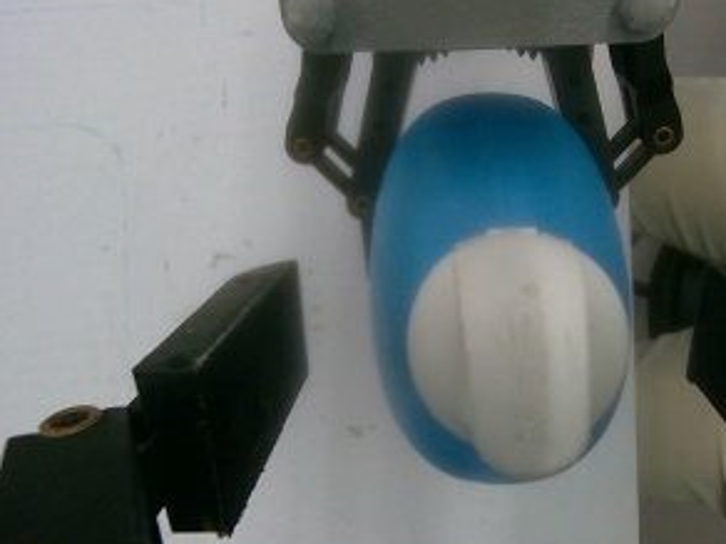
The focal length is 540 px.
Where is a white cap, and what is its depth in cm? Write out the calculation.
Pixel: (518, 351)
Endpoints: (432, 268), (599, 413)
Apparent size = sqrt((599 - 432)^2 + (413 - 268)^2) = 221 px
Real size: about 3.4 cm
Depth = focal length * real size / apparent size = 540 * 3.4 / 221 = 8.3 cm
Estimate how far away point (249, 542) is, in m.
0.317
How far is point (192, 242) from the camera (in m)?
0.323
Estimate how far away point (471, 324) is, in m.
0.081
